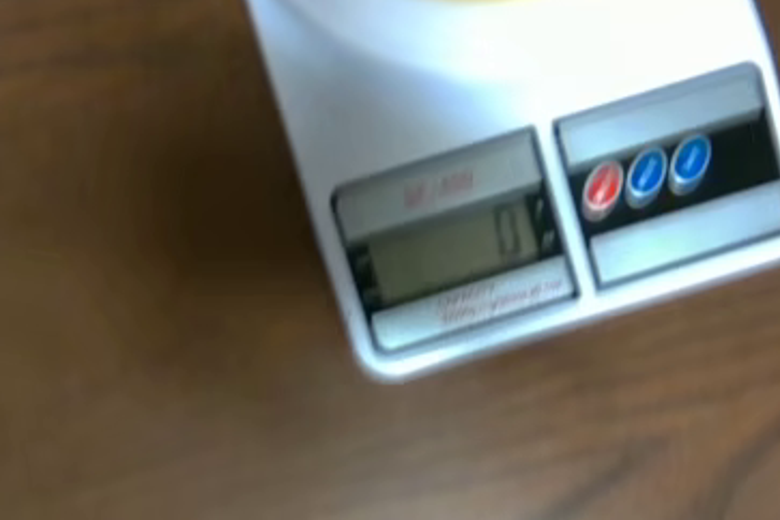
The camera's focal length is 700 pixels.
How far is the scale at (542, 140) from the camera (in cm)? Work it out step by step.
Actual size ≈ 15.2 cm
Opposite edges: (302, 181), (768, 44)
Apparent size = √((768 - 302)² + (181 - 44)²) = 486 px
Distance from the camera = focal length × actual size / apparent size = 700 × 15.2 / 486 = 21.9 cm
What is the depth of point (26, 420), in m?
0.24
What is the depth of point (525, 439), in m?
0.23
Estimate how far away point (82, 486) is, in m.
0.24
